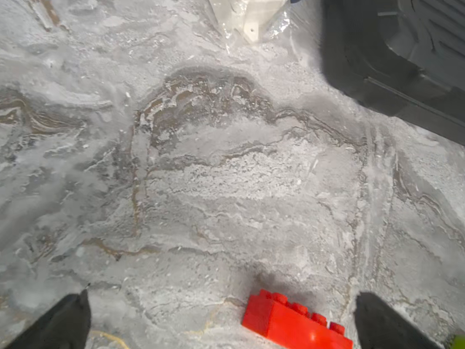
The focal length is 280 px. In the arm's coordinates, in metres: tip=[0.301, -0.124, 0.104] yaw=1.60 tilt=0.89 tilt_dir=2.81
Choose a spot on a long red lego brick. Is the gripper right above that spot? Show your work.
Long red lego brick: at (298, 328)
Spot straight below the gripper: (161, 287)
Gap right in the picture ≈ 0.077 m
Gap up in the picture ≈ -0.022 m
Picture right, in the arm's axes = (cos(yaw), sin(yaw)) = (cos(1.60), sin(1.60)) = (-0.029, 1.000)
Picture up, in the arm's axes = (-sin(yaw), cos(yaw)) = (-1.000, -0.029)
Move = gap right · picture right + gap up · picture up = 0.077 · (-0.029, 1.000) + (-0.022) · (-1.000, -0.029) = (0.020, 0.078) m
Goal = tip + move = (0.301, -0.124) + (0.020, 0.078) = (0.321, -0.046) m
Length of the move = √(0.020² + 0.078²) = 0.081 m
Lined up (within 0.02 m)? 0.081 ≥ 0.02, so no
